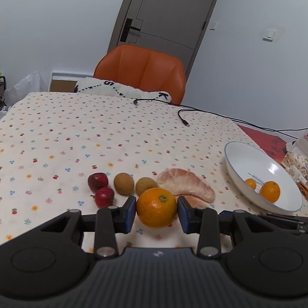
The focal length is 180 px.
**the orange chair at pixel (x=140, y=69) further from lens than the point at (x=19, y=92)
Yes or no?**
No.

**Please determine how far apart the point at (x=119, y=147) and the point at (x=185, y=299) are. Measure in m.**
0.260 meters.

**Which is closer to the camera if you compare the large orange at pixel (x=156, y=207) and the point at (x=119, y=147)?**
The large orange at pixel (x=156, y=207).

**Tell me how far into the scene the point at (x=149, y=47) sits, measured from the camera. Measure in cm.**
143.3 centimeters.

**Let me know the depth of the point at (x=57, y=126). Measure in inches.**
11.1 inches.

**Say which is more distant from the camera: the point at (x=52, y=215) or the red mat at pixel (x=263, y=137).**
The red mat at pixel (x=263, y=137).

